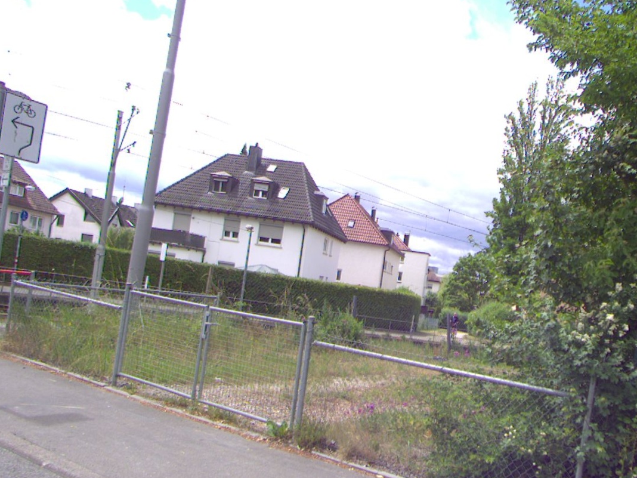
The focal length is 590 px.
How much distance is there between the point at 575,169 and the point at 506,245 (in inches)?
1529

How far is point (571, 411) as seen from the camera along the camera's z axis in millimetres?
3812

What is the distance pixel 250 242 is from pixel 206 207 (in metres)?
3.77

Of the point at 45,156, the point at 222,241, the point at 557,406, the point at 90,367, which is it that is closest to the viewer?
the point at 557,406

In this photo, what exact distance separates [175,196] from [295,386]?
36.9 m

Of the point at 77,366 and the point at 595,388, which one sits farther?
the point at 77,366

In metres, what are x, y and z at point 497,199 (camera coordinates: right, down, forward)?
(12.63, -2.79, 40.74)

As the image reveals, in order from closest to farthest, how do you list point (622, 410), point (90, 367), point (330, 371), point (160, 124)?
point (622, 410), point (90, 367), point (330, 371), point (160, 124)

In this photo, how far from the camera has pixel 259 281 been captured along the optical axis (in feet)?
99.8

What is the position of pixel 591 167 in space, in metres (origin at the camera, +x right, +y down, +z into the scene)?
(2.23, -0.58, 4.61)

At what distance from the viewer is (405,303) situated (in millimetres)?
34526

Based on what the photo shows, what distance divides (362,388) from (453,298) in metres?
61.3

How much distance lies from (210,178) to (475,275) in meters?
36.9

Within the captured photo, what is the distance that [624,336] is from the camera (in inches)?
153

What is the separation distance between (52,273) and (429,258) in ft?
184

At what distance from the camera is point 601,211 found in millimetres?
4851

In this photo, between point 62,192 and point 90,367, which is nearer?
point 90,367

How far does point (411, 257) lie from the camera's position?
75.3m

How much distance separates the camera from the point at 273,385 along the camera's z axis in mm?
8817

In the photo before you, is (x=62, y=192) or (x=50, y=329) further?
(x=62, y=192)

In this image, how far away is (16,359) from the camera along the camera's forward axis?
872cm

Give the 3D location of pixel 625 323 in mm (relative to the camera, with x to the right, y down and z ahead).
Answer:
(2182, 563, 3891)

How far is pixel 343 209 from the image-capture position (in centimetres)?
5807
